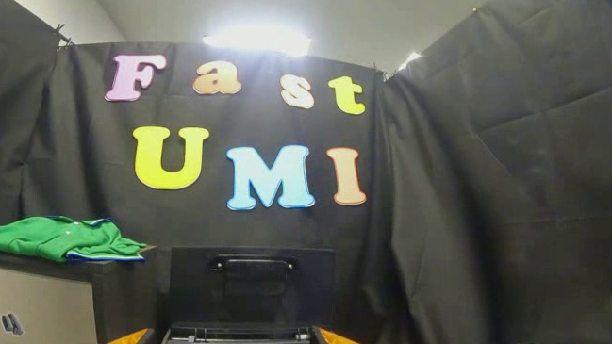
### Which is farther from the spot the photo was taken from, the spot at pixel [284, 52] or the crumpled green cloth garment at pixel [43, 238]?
spot at pixel [284, 52]

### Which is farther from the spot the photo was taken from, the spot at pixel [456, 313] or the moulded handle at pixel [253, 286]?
spot at pixel [456, 313]

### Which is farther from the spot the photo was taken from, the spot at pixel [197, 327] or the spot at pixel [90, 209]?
spot at pixel [90, 209]

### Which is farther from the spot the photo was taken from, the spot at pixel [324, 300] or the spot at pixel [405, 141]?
spot at pixel [405, 141]

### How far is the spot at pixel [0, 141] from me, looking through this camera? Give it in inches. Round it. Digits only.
29

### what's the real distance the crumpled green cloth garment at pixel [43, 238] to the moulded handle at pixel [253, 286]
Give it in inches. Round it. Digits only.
17

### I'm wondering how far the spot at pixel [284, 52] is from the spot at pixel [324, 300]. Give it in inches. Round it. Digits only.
58

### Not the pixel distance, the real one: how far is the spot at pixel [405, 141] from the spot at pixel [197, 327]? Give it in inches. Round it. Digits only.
49

